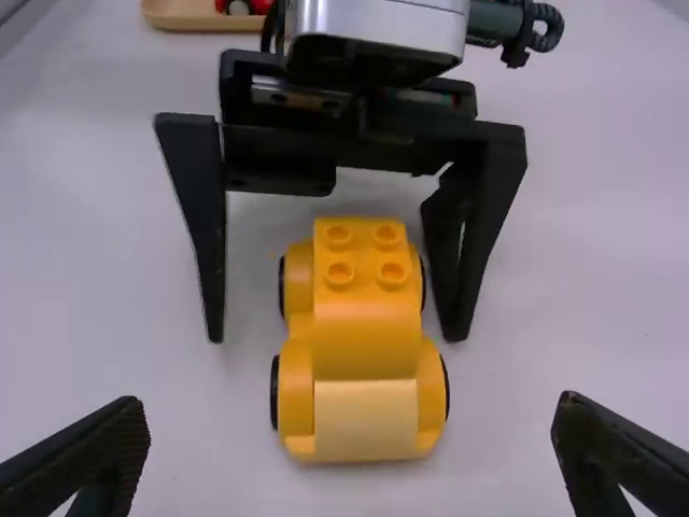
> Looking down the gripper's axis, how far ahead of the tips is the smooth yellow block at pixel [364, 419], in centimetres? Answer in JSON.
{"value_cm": 2.3}
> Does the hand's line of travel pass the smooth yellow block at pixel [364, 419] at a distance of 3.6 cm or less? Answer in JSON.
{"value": true}
